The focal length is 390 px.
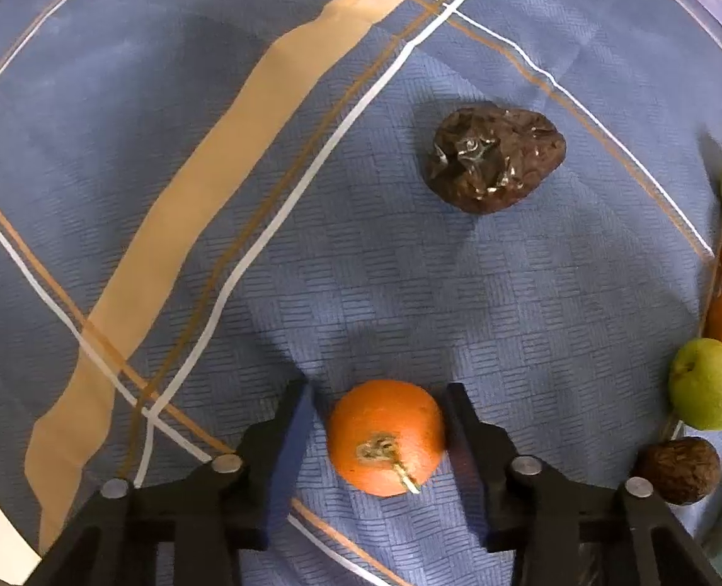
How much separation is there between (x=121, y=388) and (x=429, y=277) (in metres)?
0.116

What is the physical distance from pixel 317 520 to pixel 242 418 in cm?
4.3

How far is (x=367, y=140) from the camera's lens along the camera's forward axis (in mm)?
132

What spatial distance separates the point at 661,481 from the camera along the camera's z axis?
10.7 centimetres

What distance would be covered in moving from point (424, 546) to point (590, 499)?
73 mm

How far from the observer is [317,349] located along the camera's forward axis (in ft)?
0.403

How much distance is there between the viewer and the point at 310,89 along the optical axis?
13.3 cm

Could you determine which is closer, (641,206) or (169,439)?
(169,439)

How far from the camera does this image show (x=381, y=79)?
0.444 feet

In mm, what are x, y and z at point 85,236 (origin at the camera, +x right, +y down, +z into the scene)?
(-107, -22, 122)

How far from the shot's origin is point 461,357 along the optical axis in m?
0.126

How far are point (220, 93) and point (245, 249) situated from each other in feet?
0.219

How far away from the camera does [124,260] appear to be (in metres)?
0.122

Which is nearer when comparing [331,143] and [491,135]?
[491,135]

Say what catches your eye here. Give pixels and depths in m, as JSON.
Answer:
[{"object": "tangerine", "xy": [383, 438], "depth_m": 0.099}, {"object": "blue checked tablecloth", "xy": [176, 34], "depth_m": 0.133}]

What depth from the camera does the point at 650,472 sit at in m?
0.113

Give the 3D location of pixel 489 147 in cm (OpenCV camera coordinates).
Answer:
(3.8, -4.4, 10.6)
